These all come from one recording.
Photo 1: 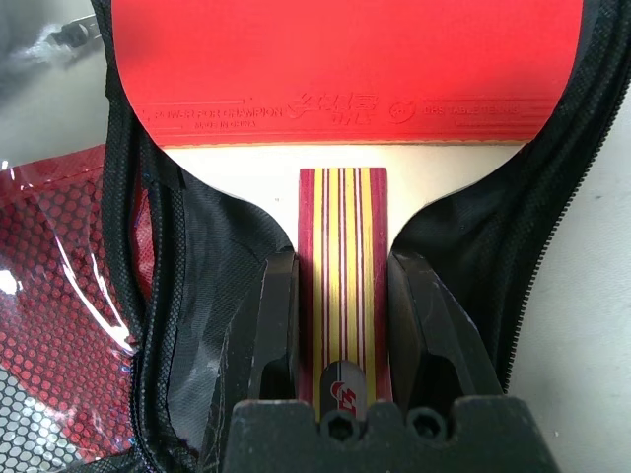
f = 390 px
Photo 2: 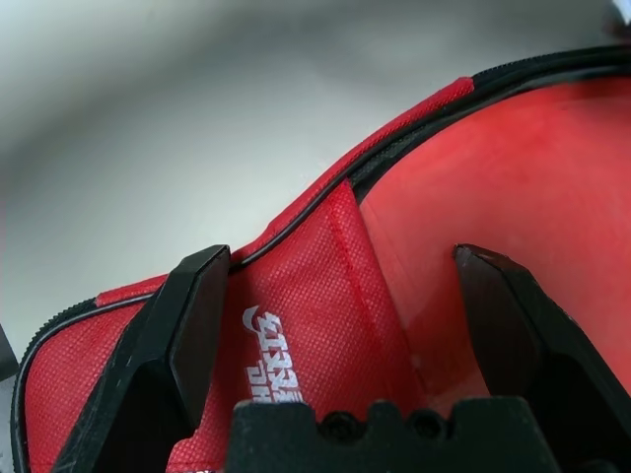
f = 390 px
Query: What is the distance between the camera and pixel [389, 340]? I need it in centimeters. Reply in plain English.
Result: That's 12.0 cm.
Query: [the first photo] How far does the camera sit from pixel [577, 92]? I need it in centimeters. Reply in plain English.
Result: Roughly 11.7 cm from the viewpoint.
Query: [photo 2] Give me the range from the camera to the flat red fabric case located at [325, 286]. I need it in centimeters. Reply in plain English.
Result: Estimated at 12.4 cm.
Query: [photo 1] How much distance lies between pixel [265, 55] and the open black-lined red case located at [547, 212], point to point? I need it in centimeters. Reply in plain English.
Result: About 9.6 cm apart.
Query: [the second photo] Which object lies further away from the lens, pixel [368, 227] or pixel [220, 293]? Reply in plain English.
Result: Pixel [368, 227] is deeper.
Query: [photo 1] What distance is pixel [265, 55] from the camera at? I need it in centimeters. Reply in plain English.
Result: Close to 11.0 cm.
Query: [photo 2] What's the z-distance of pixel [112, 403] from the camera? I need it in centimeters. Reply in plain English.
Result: 6.6 cm.
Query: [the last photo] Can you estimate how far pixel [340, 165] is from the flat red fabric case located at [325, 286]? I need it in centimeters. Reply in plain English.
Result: It's about 4.0 cm.
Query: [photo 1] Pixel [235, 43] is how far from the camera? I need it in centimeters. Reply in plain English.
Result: 11.0 cm.
